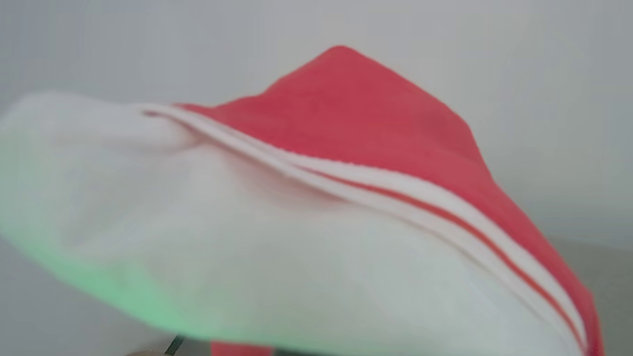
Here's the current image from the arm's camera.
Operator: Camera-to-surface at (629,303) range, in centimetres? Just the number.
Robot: 31.6
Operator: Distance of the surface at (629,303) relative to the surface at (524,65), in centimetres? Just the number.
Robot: 29.2
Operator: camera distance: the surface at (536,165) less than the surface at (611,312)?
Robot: no
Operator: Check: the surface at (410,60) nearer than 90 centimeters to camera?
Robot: yes
